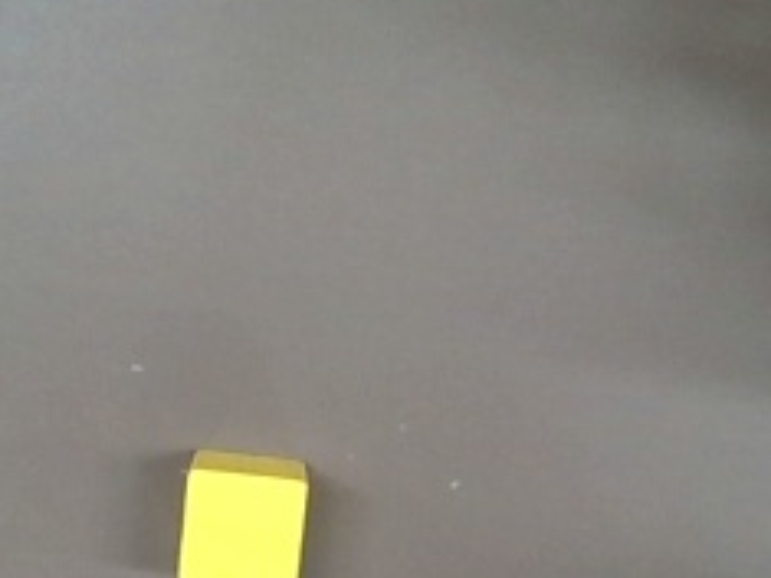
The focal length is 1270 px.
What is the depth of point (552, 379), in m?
0.571
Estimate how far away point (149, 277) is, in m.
0.560
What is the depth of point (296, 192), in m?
0.556
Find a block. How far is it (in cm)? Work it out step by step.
Location: (241, 530)
Opposite edges: (183, 517), (307, 531)
Size in the image = √((307 - 183)² + (531 - 517)²) = 125 px
Real size ≈ 5.2 cm
Depth = focal length · real size / size in the image = 1270 · 5.2 / 125 = 52.8 cm
